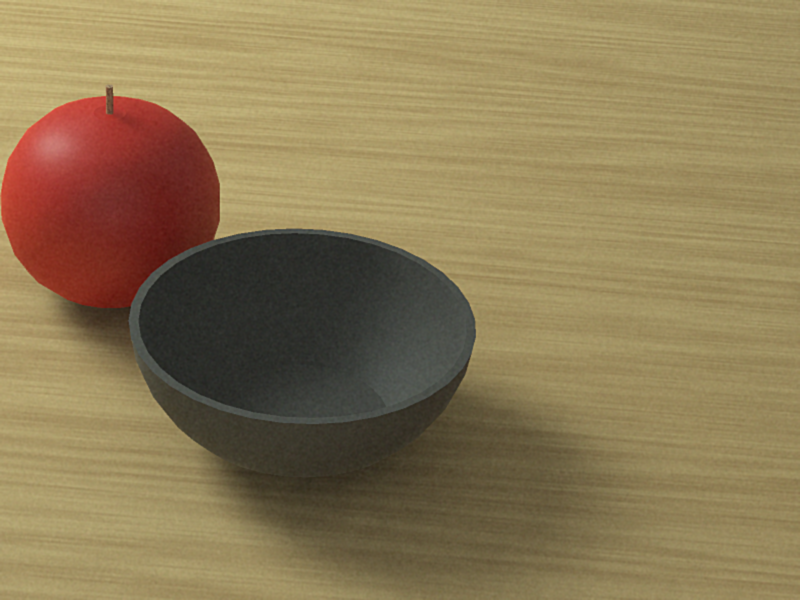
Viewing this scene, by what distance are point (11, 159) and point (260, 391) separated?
11.8 cm

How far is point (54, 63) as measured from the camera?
907 mm

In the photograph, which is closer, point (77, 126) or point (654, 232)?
point (77, 126)

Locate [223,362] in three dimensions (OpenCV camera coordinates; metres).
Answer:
(-0.058, 0.021, 0.720)

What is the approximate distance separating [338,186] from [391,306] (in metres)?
0.122

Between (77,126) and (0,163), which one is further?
(0,163)

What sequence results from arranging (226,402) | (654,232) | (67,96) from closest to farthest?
1. (226,402)
2. (654,232)
3. (67,96)

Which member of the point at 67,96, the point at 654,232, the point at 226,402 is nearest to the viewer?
the point at 226,402

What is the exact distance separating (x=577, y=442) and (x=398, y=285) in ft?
0.259

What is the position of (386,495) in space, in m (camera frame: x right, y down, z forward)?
(-0.004, 0.061, 0.681)

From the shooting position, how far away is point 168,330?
70.6 centimetres

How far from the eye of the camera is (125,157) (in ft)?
2.357

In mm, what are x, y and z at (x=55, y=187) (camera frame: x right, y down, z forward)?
(-113, -37, 717)

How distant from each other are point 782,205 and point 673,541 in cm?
21.6

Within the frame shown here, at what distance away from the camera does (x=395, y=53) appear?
0.933m

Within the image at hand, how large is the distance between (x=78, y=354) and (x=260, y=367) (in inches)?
2.47

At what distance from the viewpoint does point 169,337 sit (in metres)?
0.705

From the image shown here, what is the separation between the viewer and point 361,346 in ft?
2.389

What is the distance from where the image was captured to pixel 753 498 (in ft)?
2.264

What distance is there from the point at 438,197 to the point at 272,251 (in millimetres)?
123

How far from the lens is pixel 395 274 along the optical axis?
0.723 m

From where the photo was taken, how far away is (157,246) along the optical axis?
28.48 inches

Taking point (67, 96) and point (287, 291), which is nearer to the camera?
point (287, 291)
